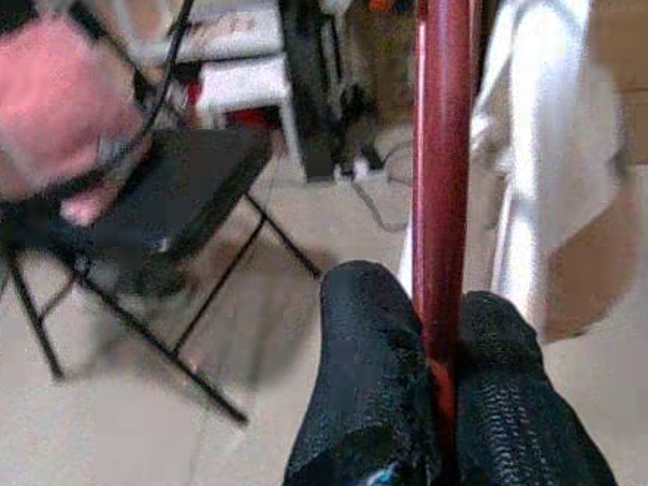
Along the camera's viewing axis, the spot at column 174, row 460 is 102 centimeters out.
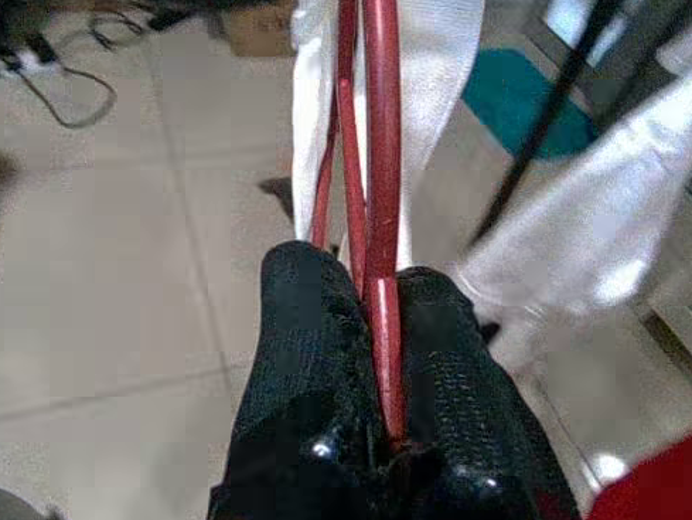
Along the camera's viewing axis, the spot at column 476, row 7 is 13 centimeters out.
